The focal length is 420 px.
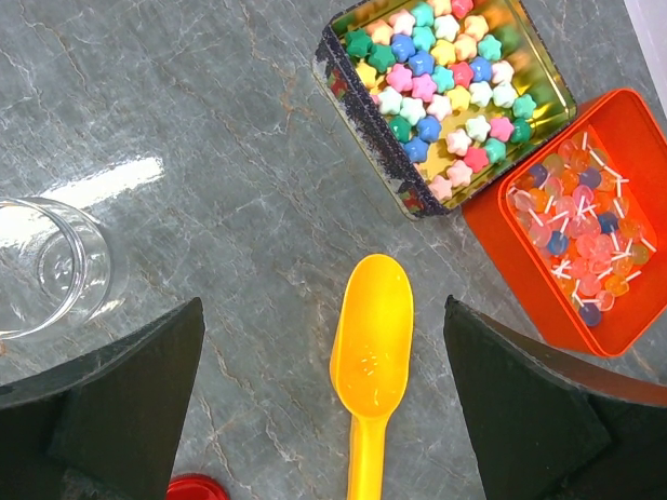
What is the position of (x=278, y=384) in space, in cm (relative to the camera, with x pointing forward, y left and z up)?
(33.3, 4.4, -10.7)

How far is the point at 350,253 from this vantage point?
1.171 ft

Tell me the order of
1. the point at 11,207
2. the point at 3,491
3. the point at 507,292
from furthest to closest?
the point at 507,292 → the point at 11,207 → the point at 3,491

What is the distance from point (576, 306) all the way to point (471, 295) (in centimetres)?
11.2

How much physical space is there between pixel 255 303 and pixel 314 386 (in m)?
0.082

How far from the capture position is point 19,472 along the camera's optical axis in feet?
0.198

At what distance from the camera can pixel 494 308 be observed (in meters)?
0.394

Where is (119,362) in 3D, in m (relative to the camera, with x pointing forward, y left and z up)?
(0.092, 0.047, -0.025)

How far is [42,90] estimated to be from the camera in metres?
0.298

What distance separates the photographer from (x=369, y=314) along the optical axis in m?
0.320

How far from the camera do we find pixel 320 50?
0.327 meters

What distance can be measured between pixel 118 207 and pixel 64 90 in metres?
0.093

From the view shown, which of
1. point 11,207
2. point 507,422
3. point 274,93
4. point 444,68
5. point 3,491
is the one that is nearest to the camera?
point 3,491

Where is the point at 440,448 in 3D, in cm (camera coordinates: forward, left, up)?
(37.0, -9.4, -17.6)

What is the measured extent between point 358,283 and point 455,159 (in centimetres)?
16.3

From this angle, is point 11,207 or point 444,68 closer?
point 11,207

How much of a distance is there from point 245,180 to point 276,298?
0.097 meters

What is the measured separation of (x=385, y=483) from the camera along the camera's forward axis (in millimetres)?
354

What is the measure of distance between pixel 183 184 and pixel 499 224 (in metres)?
0.257

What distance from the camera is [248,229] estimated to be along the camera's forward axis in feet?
1.095

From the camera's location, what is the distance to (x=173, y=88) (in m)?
0.324

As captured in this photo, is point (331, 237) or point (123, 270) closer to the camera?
point (123, 270)

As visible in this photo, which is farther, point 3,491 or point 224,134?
point 224,134
